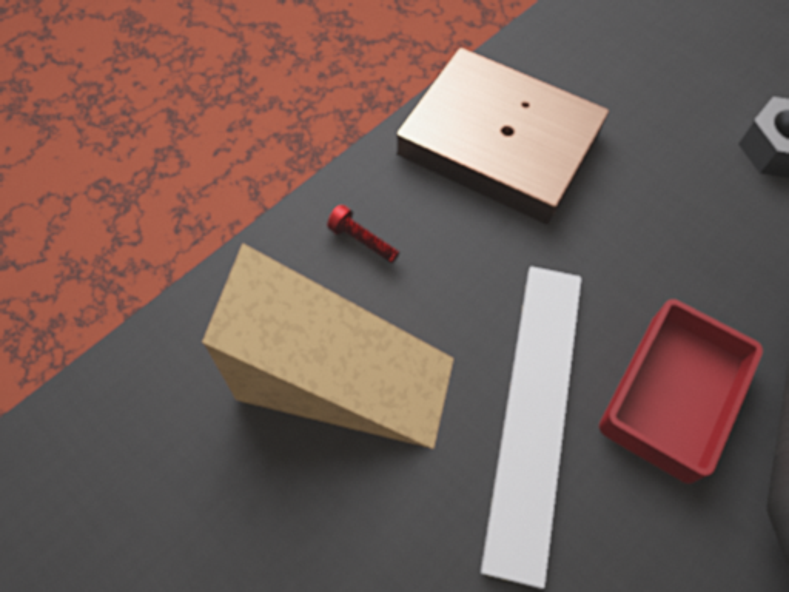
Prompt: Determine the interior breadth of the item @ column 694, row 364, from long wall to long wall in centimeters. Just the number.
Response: 4

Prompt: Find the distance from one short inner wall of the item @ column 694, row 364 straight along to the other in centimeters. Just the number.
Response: 7

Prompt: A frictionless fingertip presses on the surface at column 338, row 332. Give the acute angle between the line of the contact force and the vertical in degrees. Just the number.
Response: 35

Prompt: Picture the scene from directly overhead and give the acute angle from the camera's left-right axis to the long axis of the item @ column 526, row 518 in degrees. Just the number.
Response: 77

